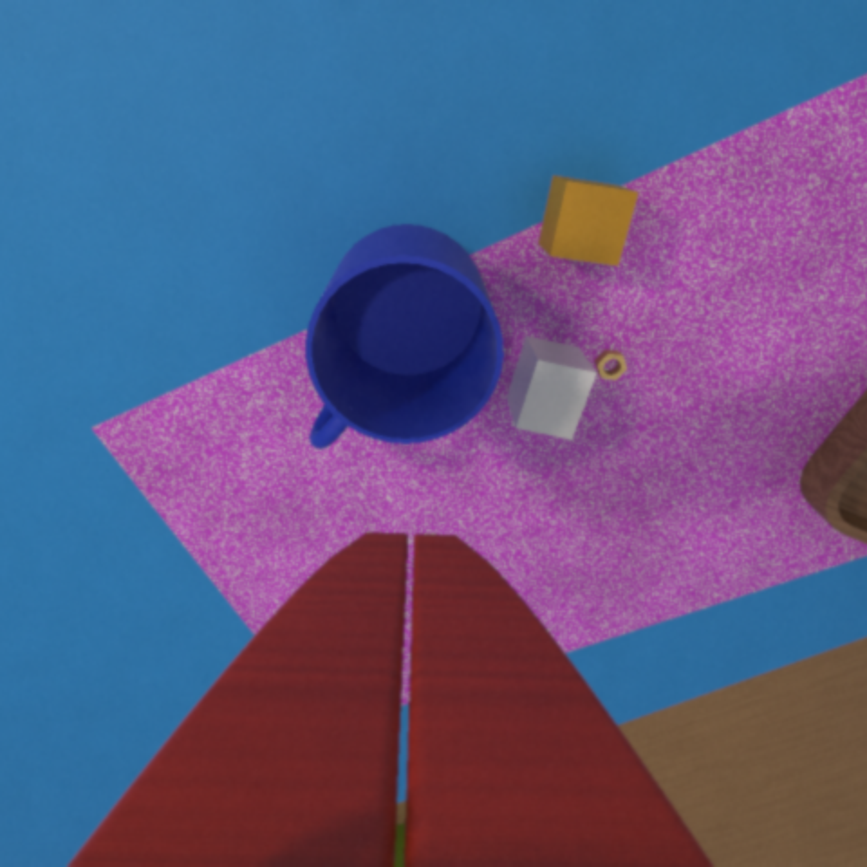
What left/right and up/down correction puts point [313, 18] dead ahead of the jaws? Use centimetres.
5.2 centimetres to the left, 10.0 centimetres up

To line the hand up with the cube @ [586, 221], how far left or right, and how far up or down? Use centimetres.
8.2 centimetres to the right, 1.2 centimetres up

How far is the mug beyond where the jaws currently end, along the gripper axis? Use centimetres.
about 27.8 centimetres

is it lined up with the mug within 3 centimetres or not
no

